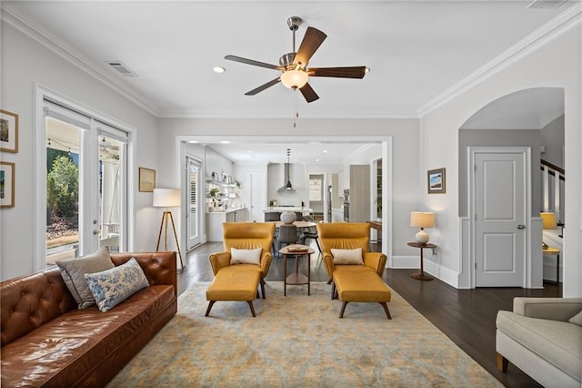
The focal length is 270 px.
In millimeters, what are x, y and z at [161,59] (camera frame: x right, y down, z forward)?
(-1528, -1582, 3221)

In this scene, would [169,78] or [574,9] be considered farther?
[169,78]

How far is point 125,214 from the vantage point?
4230mm

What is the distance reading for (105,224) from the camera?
379 cm

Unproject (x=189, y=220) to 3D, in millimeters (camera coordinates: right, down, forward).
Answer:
(-2520, 667, 6789)

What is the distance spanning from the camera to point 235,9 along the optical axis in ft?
7.67

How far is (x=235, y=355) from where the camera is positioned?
2.31 m

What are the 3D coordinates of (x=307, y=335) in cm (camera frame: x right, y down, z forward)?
(16, 136, 263)

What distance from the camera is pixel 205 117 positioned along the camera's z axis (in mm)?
5117

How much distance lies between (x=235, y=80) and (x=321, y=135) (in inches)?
77.7

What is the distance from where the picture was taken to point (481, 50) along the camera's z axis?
3.00 metres

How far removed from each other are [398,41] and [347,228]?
95.5 inches

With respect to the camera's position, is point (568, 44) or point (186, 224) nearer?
point (568, 44)

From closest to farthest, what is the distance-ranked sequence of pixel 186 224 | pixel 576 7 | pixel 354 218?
1. pixel 576 7
2. pixel 186 224
3. pixel 354 218

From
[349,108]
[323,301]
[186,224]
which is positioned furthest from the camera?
[186,224]

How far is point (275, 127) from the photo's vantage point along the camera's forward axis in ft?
16.8

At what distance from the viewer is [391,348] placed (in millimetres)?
2416

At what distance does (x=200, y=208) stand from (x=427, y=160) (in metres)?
5.68

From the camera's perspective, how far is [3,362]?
5.02 ft

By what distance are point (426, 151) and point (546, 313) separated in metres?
3.35

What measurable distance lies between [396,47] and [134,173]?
4079 mm

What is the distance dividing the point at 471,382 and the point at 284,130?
4306 millimetres
